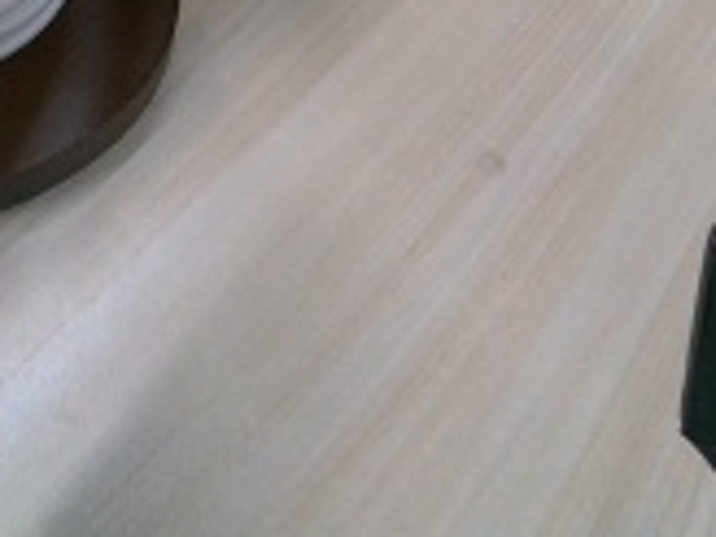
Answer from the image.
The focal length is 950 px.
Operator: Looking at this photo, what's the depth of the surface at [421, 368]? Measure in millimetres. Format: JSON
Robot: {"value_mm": 172}
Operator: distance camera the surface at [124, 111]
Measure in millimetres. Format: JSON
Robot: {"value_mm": 167}
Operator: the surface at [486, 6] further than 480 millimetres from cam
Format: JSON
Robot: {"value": false}
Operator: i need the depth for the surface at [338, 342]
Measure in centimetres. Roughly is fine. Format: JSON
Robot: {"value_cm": 17}
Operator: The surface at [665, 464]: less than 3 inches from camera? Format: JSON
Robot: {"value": false}
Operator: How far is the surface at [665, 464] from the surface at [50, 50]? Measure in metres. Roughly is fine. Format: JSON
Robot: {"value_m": 0.13}
